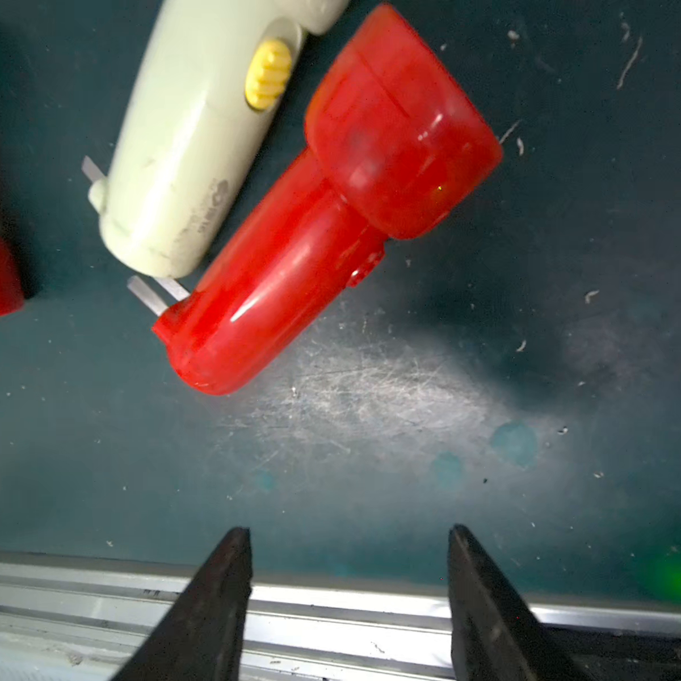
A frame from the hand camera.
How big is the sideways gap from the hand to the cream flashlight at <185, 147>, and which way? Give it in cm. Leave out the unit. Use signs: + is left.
+4.7
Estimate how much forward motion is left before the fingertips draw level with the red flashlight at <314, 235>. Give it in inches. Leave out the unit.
1.8
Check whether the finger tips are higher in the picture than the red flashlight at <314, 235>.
No.
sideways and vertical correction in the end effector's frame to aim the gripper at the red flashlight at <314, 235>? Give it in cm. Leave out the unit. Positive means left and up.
[+0.9, +6.2]
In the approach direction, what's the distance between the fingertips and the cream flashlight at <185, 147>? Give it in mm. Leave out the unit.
59
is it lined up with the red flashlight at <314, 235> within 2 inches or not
No.
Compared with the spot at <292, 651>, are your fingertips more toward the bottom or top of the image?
Top.
